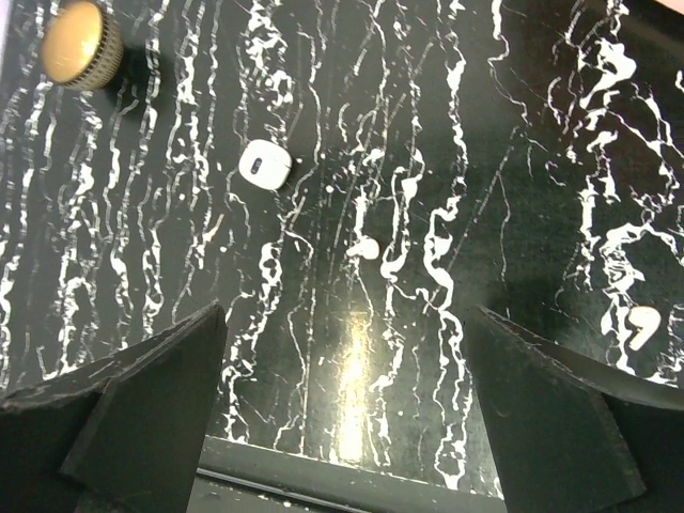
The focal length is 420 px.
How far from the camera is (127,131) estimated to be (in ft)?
1.749

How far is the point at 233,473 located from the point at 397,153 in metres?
0.353

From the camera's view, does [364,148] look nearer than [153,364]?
No

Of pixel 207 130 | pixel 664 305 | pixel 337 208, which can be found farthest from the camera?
pixel 207 130

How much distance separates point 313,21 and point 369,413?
0.402 m

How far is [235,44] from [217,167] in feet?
0.486

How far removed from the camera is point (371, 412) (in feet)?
1.214

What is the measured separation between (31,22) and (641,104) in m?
0.826

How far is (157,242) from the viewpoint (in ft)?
1.607

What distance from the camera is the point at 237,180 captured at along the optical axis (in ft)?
1.498

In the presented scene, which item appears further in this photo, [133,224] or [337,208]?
[133,224]

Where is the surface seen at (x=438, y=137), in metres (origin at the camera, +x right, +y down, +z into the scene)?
(0.084, -0.112, 0.378)

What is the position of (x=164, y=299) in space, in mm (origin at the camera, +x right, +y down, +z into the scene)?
(-208, 44, 475)

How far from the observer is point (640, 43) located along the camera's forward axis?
326 mm

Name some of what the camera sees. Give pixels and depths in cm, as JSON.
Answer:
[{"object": "earbud", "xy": [363, 248], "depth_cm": 38.7}]

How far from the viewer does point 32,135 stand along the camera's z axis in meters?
0.608

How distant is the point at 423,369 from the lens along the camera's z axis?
0.357 m

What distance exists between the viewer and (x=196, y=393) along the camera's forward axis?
122mm
